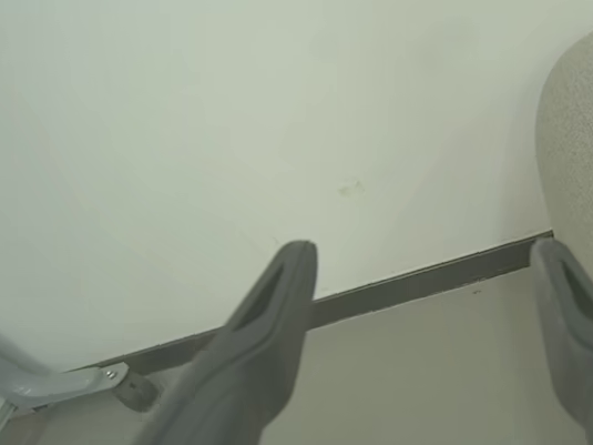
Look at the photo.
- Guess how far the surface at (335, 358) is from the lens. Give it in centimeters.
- 76.1 centimeters.
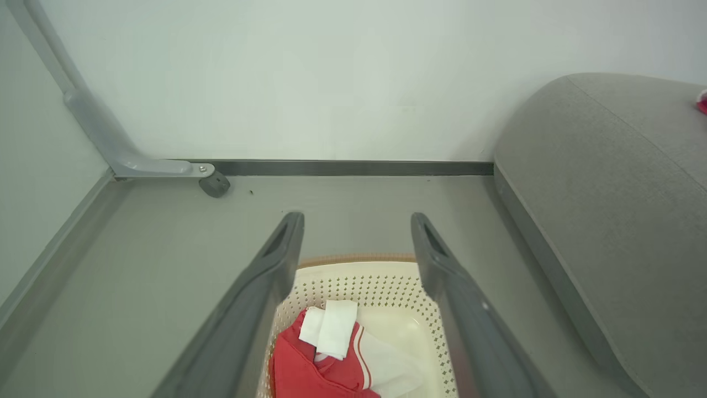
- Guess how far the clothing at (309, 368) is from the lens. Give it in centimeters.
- 36.4 centimeters.
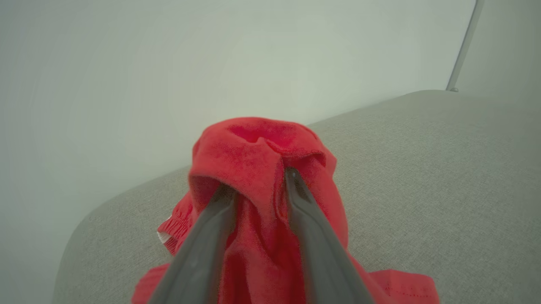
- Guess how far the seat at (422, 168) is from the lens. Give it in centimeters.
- 27.5 centimeters.
